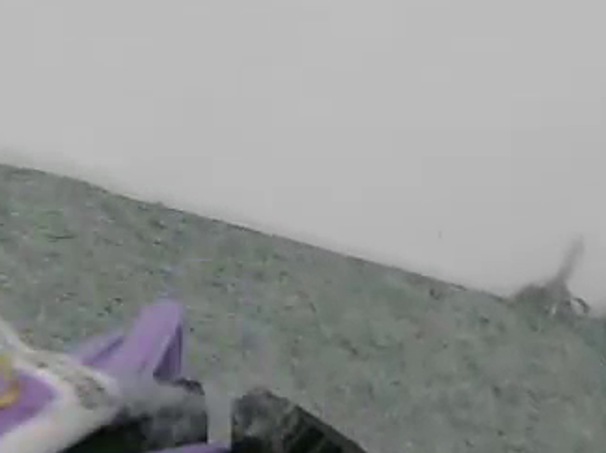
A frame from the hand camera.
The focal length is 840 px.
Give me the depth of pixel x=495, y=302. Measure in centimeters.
50.2

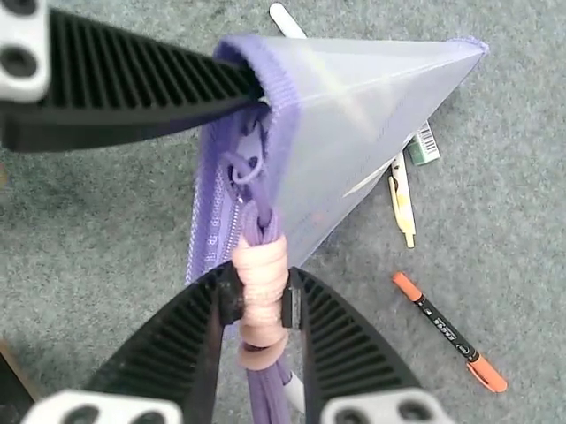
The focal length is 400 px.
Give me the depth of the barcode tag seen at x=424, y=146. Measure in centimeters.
31.7

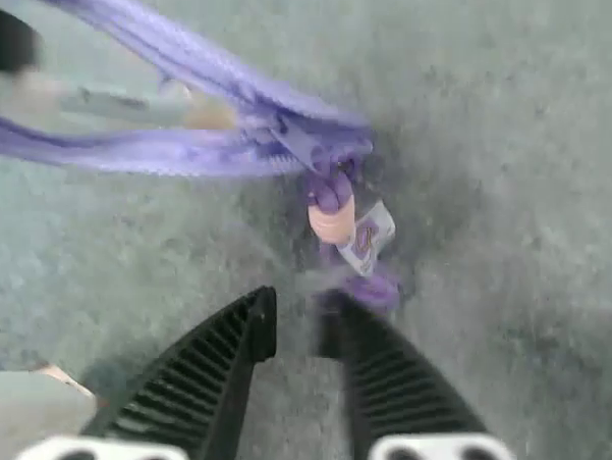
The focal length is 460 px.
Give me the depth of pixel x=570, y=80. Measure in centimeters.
29.5

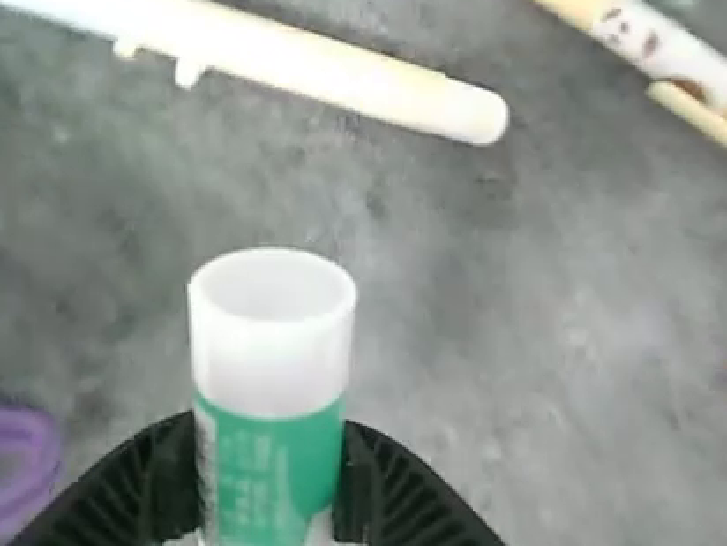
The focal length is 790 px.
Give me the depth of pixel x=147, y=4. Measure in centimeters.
15.8

